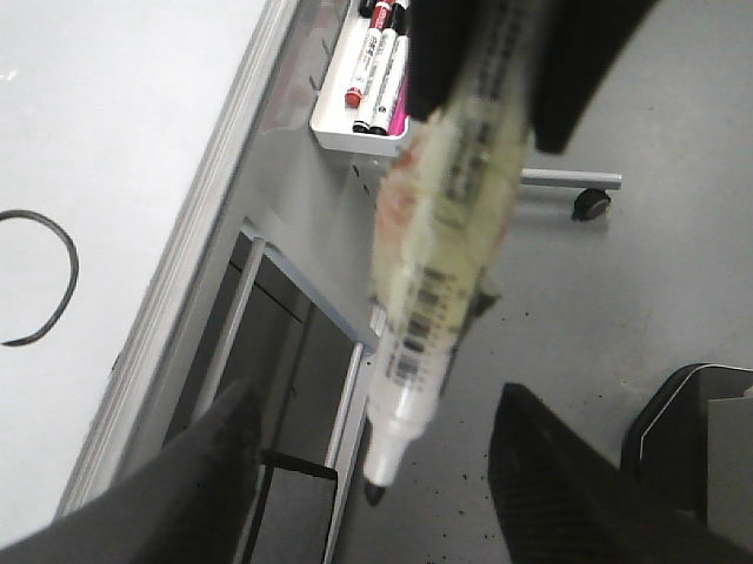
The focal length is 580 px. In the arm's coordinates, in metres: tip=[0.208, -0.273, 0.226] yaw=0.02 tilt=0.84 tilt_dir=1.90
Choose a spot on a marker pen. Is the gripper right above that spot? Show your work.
Marker pen: at (351, 94)
Going straight down, the gripper lands at: (375, 423)
Gap right in the image ≈ -0.106 m
Gap up in the image ≈ 0.317 m
Image right, in the arm's axes = (cos(yaw), sin(yaw)) = (cos(0.02), sin(0.02)) = (1.000, 0.020)
Image up, in the arm's axes = (-sin(yaw), cos(yaw)) = (-0.020, 1.000)
Move = gap right · image right + gap up · image up = -0.106 · (1.000, 0.020) + 0.317 · (-0.020, 1.000) = (-0.112, 0.315) m
New position = tip + move = (0.208, -0.273) + (-0.112, 0.315) = (0.096, 0.042) m
Length of the move = √((-0.112)² + 0.315²) = 0.334 m
Lined up (within 0.02 m)? 0.334 ≥ 0.02, so no
